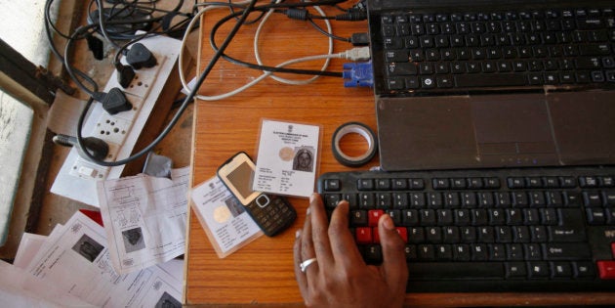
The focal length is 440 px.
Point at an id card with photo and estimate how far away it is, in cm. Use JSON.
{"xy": [287, 158], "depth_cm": 50.4}
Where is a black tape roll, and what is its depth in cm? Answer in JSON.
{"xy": [359, 131], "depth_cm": 51.1}
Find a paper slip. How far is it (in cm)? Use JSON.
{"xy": [144, 218], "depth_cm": 60.7}
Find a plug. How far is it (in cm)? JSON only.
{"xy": [88, 143], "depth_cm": 59.0}
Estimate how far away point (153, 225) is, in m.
0.608
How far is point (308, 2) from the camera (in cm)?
55.9
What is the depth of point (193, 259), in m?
0.469
